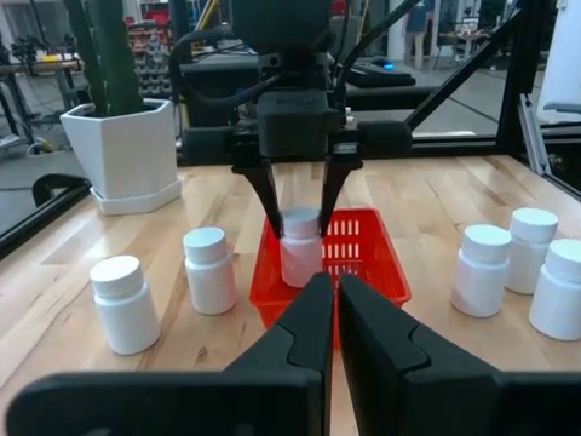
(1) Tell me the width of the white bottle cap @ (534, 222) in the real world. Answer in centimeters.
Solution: It's about 3 centimeters across.
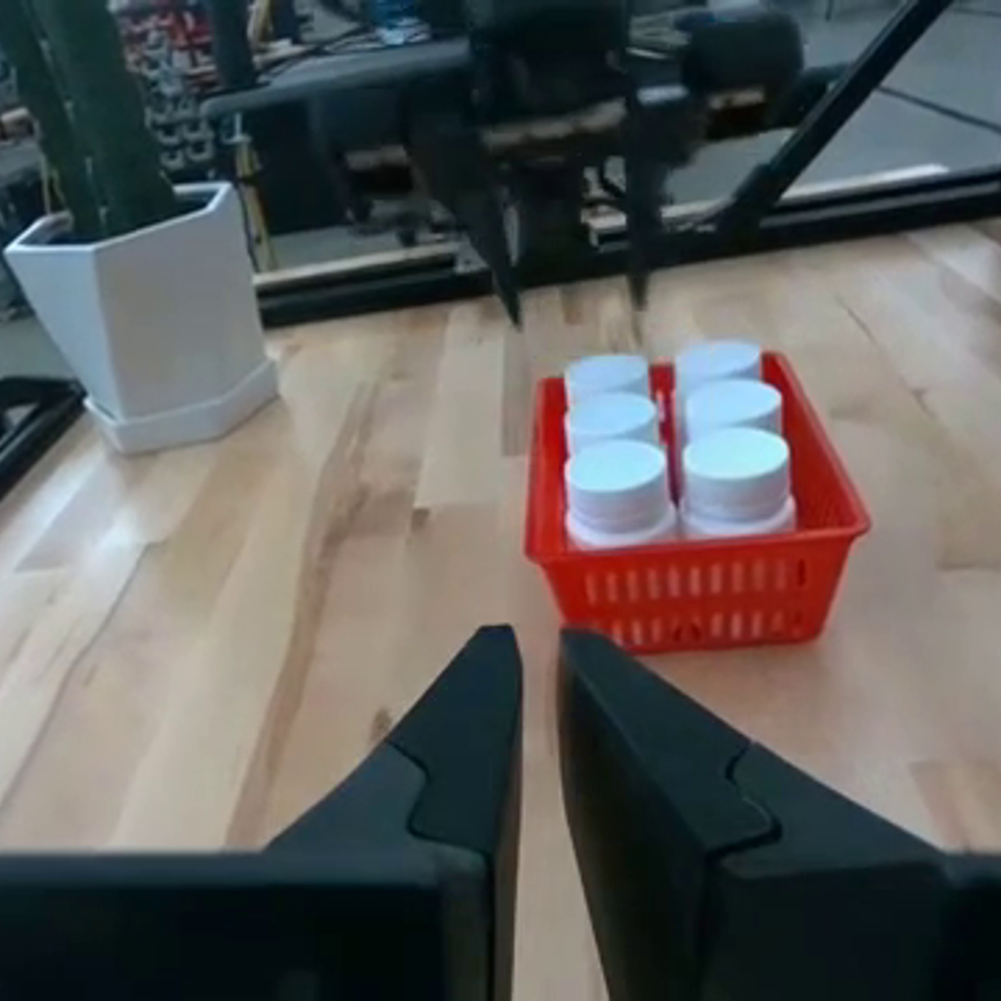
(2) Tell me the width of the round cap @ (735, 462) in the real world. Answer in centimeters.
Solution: It's about 3 centimeters across.
